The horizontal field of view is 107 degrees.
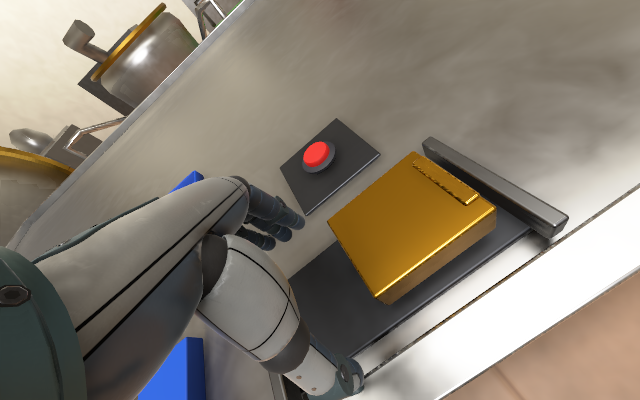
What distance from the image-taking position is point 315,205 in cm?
24.7

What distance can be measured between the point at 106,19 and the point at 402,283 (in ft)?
32.005

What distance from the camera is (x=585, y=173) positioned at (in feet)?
0.481

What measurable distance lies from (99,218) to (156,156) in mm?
231

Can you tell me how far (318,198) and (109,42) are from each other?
9703 millimetres

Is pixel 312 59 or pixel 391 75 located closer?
pixel 391 75

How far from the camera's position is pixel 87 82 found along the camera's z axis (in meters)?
4.022

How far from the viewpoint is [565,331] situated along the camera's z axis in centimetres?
70.3

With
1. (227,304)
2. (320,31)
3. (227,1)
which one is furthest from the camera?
(227,1)

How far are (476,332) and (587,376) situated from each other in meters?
0.937

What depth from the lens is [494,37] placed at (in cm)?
23.8

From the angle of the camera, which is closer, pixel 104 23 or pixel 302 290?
pixel 302 290

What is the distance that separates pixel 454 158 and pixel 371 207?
71 mm

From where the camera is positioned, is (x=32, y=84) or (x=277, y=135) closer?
(x=277, y=135)

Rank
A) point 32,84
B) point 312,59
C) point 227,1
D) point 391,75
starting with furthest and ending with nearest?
point 32,84
point 227,1
point 312,59
point 391,75

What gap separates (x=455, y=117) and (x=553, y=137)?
0.071 metres

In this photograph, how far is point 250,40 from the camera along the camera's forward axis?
0.761 metres

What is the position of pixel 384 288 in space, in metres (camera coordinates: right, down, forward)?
(0.035, 0.048, 0.129)

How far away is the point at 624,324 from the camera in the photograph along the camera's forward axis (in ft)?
2.146

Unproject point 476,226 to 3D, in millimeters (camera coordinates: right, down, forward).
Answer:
(82, 14, 124)

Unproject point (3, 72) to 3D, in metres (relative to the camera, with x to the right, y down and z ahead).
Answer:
(-8.252, -3.324, 6.180)

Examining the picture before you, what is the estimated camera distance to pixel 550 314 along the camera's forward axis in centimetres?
10.4

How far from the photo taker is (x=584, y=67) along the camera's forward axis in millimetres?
178
